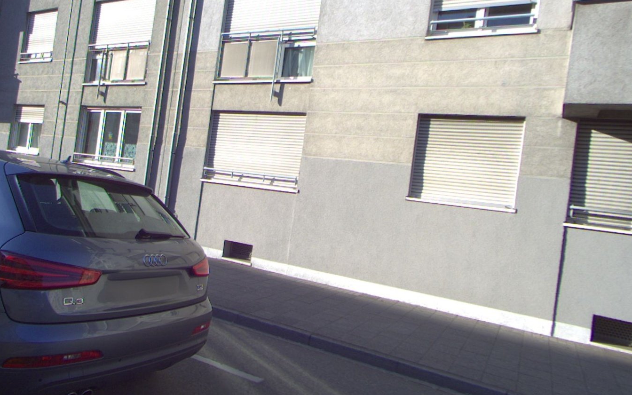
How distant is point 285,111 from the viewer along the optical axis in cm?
896

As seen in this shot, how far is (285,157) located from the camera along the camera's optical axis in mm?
9023

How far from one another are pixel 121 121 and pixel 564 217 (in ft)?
31.1

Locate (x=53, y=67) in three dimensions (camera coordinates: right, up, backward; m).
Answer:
(-7.31, 3.50, -12.22)

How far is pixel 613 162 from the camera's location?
6.83 meters

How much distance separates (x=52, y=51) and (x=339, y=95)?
8.97m

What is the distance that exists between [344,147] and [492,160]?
2.38 meters

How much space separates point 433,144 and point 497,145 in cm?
93

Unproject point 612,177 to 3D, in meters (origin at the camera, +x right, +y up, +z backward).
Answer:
(4.01, 0.26, -6.84)

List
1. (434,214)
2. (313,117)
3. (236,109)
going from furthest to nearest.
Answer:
(236,109) > (313,117) > (434,214)

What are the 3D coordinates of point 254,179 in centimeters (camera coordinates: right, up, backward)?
(-127, 34, -930)

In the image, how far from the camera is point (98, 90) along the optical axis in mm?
11241

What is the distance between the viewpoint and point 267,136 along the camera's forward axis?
30.4 ft

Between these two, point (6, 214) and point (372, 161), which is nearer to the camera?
point (6, 214)

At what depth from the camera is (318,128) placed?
28.3ft

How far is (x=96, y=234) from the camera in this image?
2.58 m

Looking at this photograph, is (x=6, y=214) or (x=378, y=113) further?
(x=378, y=113)

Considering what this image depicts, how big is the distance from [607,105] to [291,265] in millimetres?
5269

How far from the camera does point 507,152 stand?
739 centimetres

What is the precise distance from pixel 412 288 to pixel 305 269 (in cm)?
191

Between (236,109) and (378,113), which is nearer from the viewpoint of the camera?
(378,113)

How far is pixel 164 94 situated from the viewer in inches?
407

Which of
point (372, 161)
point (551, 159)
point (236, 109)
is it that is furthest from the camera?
point (236, 109)
